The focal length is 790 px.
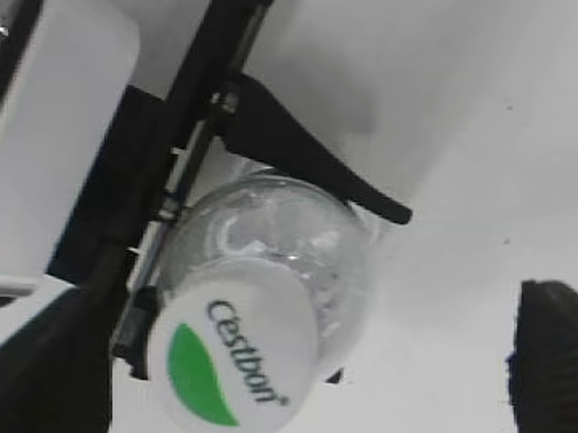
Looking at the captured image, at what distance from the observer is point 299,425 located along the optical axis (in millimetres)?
331

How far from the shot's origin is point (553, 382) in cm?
10.3

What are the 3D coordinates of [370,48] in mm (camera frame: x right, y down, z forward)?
(32, -66, 306)

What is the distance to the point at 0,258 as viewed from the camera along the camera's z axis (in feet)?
0.57

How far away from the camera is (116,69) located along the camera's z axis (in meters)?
0.17

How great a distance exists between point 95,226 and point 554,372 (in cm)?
15.6

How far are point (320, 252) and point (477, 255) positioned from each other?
12.4 centimetres

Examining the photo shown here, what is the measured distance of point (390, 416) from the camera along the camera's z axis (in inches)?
12.85

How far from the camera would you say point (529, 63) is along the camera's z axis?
0.30m

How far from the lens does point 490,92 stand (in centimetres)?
30.3

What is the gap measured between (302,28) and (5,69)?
0.16 m

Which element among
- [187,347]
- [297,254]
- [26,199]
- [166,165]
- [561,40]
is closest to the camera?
[187,347]

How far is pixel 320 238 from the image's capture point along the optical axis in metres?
0.21

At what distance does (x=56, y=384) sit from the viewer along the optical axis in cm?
10.0

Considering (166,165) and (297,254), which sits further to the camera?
(166,165)

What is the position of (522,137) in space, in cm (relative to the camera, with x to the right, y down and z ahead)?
(9.1, -3.1, 30.4)

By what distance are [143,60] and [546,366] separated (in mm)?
245

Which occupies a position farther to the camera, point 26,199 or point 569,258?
point 569,258

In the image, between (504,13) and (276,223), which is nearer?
(276,223)

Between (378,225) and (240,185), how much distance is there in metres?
0.11

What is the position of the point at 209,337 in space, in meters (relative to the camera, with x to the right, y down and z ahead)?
(-0.014, 0.022, 0.145)

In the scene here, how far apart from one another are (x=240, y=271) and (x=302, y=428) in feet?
0.64

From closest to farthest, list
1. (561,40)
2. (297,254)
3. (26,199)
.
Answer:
(26,199) → (297,254) → (561,40)
